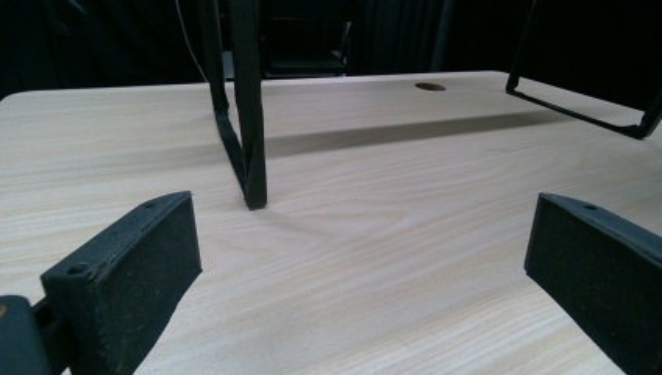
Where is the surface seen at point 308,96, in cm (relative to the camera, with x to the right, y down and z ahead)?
(-3.0, -12.4, 45.8)

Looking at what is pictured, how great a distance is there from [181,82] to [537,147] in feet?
6.969

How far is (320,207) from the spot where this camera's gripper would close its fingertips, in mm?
120

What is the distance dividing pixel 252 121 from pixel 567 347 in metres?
0.189

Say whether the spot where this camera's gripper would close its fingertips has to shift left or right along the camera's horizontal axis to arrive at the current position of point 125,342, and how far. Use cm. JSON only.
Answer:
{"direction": "left", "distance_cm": 4.7}

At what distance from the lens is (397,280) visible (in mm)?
179

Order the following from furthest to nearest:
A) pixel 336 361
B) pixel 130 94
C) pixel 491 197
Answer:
pixel 130 94
pixel 491 197
pixel 336 361

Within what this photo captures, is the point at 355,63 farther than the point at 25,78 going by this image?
Yes

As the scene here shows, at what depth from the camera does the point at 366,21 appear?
232.8 cm

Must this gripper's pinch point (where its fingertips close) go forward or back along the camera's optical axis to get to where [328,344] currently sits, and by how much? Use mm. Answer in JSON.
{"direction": "forward", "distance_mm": 31}

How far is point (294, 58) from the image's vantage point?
1.698 m

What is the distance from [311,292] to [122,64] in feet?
7.195

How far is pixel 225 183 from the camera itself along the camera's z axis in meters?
0.251

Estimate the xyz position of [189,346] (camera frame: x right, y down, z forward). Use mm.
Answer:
(-58, 66, 140)

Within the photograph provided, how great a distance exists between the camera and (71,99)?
0.388 meters

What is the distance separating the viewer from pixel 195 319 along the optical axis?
5.94 inches

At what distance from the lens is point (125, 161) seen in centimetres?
27.0

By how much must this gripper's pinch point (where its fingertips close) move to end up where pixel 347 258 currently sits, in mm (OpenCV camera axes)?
(0, 32, 77)

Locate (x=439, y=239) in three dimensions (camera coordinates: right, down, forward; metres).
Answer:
(0.068, 0.032, 0.211)

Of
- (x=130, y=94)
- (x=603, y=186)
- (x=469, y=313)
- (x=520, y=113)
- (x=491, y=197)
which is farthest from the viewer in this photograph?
(x=520, y=113)

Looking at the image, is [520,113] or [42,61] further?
[42,61]

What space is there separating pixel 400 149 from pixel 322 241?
158 millimetres

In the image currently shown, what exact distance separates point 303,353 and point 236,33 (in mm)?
150

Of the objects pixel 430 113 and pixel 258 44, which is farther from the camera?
pixel 430 113

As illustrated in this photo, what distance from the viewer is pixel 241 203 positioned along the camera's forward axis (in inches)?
9.06

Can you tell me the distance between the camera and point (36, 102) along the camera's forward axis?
1.223 ft

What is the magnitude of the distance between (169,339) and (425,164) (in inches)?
9.22
